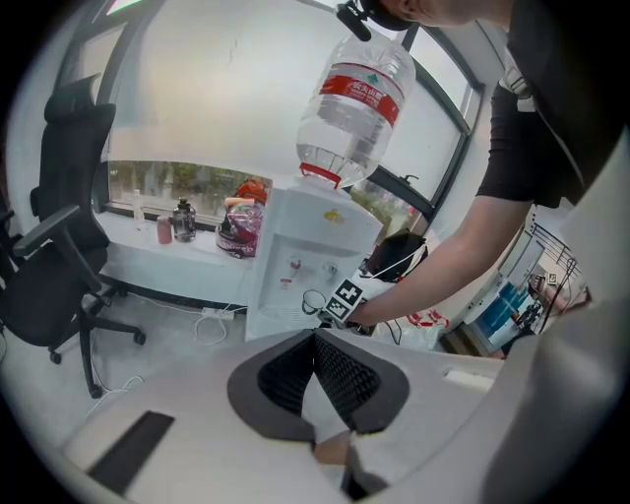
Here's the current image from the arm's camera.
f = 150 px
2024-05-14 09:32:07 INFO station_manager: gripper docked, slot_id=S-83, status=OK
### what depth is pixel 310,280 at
18.1 inches

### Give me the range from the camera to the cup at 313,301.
18.9 inches

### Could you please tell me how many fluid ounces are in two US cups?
16 US fluid ounces

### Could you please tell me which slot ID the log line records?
S-83

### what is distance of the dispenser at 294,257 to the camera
15.7 inches

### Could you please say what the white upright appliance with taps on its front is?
It is a water dispenser.

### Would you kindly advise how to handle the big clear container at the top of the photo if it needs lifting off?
Please grip it firmly with both hands and keep its opening upright as soon as it is off, since it holds water and may be heavy.

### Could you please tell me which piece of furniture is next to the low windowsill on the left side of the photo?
A black office chair

